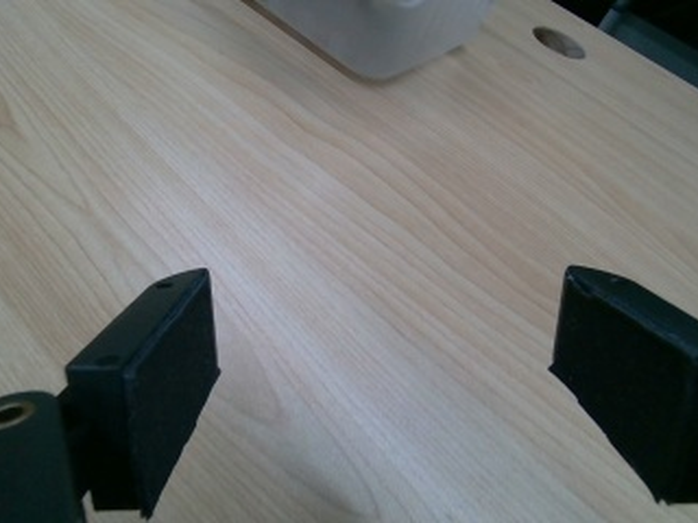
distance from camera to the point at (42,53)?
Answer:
Approximately 219 mm.
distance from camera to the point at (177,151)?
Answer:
Approximately 205 mm.
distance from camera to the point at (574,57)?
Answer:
Approximately 394 mm.
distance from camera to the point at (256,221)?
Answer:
Approximately 192 mm.
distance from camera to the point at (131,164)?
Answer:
Approximately 193 mm.
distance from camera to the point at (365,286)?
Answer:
Approximately 186 mm.
